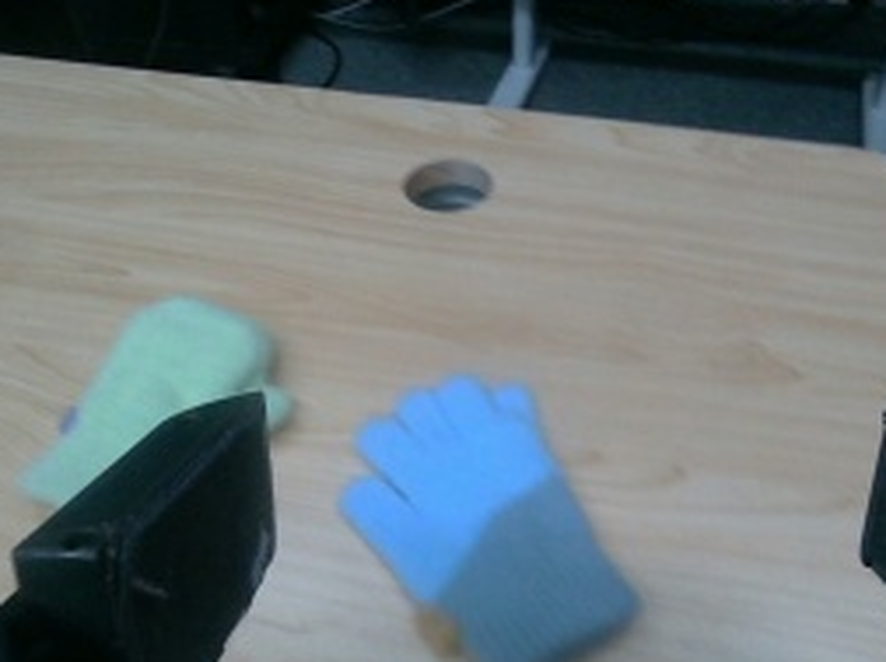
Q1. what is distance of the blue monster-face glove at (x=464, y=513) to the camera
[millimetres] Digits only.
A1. 277

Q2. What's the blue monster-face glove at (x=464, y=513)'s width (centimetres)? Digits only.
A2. 7

